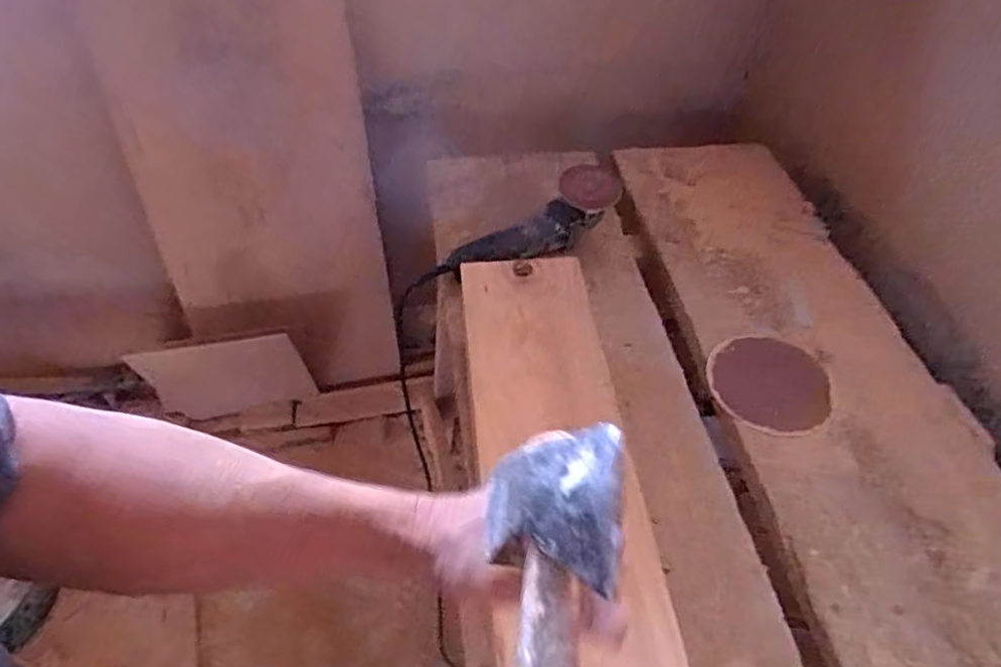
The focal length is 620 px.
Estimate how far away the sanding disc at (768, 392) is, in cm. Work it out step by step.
Edge pixels: (708, 385), (830, 385)
Physical size ~ 17.2 cm
Size in the image = 830 - 708 = 122 px
Distance from the camera = focal length * physical size / size in the image = 620 * 17.2 / 122 = 87.4 cm
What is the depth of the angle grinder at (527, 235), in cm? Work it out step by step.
Edge pixels: (453, 272), (601, 165)
Physical size ~ 29.8 cm
Size in the image = sqrt((601 - 453)**2 + (272 - 165)**2) = 183 px
Distance from the camera = focal length * physical size / size in the image = 620 * 29.8 / 183 = 101.0 cm
